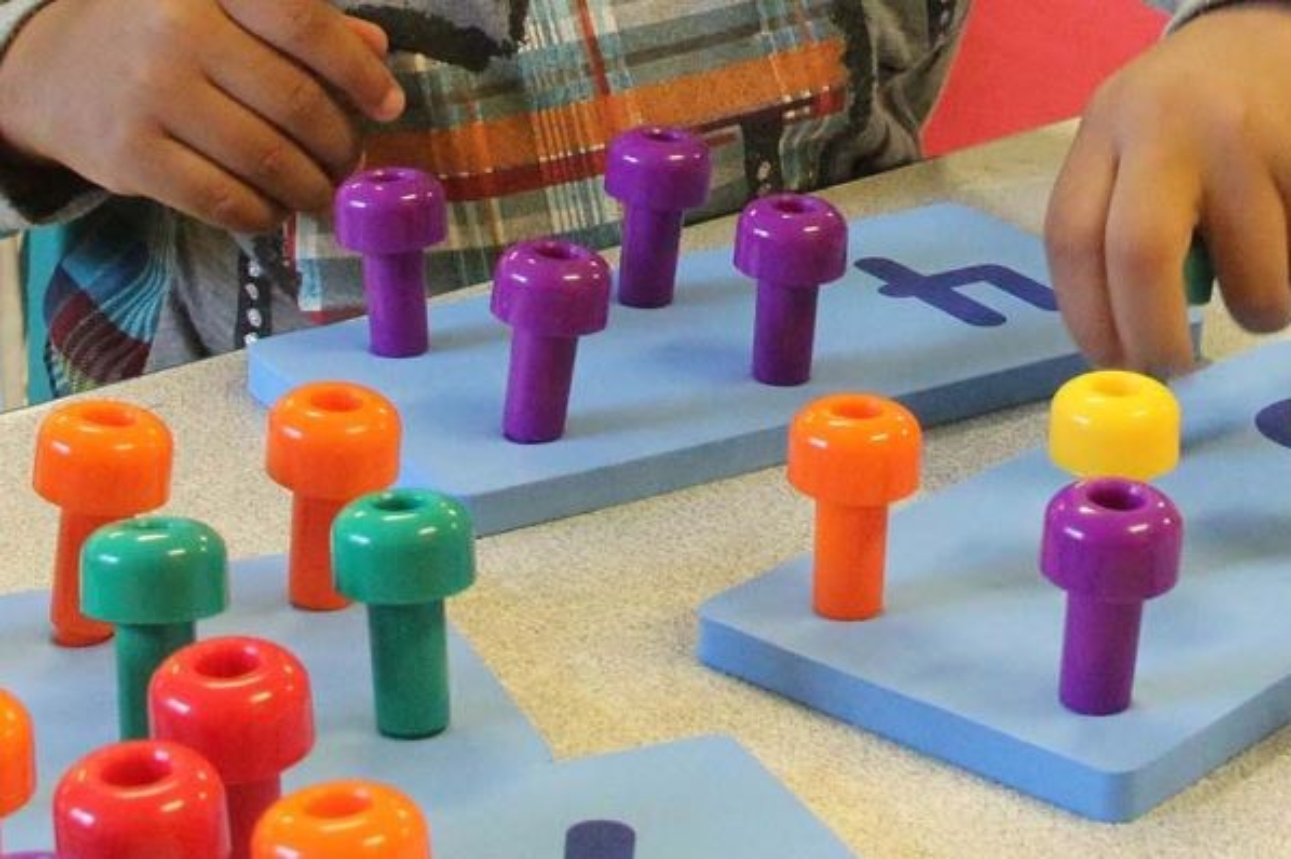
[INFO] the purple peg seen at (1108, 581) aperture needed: 2.3 cm
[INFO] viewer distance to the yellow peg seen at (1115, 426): 66.1 cm
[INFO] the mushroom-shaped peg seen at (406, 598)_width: 2.2 cm
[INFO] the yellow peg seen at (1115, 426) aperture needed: 2.5 cm
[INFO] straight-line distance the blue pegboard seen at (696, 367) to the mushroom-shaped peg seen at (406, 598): 18.0 cm
